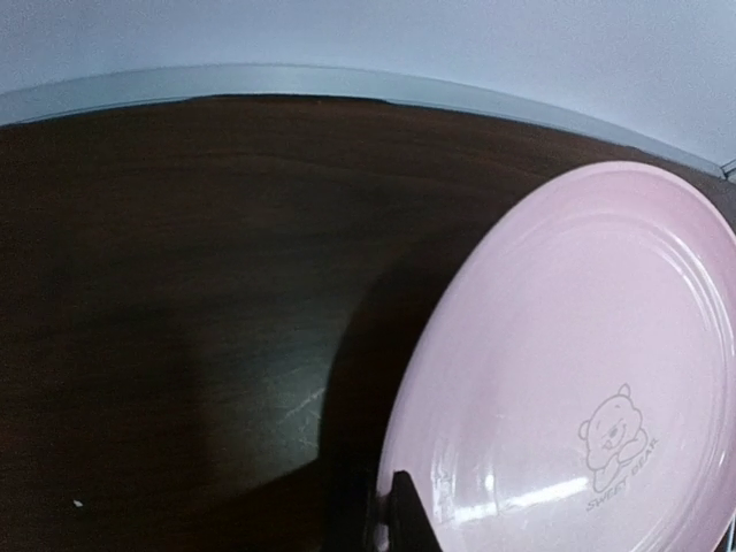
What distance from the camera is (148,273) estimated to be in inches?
3.97

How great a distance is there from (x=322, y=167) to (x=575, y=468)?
151mm

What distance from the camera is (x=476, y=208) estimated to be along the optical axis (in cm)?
15.3

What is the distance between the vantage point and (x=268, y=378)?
106 mm

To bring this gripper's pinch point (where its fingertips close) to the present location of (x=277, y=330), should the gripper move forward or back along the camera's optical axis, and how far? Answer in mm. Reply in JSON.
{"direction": "forward", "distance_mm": 18}

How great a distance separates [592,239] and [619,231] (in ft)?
0.048

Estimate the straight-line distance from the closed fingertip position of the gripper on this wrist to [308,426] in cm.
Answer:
2.8

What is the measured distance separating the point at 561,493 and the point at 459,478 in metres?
0.056

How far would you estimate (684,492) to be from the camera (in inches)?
5.38

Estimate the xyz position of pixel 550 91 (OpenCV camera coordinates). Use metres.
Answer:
(0.107, -0.122, 0.203)

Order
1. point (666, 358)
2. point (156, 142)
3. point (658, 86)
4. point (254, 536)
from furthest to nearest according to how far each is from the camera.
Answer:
point (658, 86) > point (666, 358) > point (156, 142) > point (254, 536)

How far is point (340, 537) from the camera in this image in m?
0.062

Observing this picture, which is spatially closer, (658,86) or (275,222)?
(275,222)

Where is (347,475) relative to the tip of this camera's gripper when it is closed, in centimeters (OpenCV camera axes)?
(-1.0, 0.3, 1.4)

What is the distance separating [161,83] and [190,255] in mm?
74

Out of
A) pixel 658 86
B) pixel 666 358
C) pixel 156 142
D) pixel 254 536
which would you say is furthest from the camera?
pixel 658 86

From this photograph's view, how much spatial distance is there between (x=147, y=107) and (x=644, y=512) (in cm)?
27.6

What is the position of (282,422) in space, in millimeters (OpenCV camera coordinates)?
(-27, 39, 104)

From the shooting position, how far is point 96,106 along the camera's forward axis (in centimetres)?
10.6

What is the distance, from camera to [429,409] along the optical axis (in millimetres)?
101

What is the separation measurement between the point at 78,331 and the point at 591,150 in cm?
27.0

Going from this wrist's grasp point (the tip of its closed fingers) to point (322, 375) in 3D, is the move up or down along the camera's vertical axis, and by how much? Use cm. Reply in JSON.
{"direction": "up", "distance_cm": 2.7}

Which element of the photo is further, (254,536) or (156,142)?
(156,142)

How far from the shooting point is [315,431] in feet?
0.351

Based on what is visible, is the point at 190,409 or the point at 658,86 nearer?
the point at 190,409

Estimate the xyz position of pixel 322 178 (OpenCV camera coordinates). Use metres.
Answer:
(-0.019, -0.038, 0.131)

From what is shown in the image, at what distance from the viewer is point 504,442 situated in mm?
116
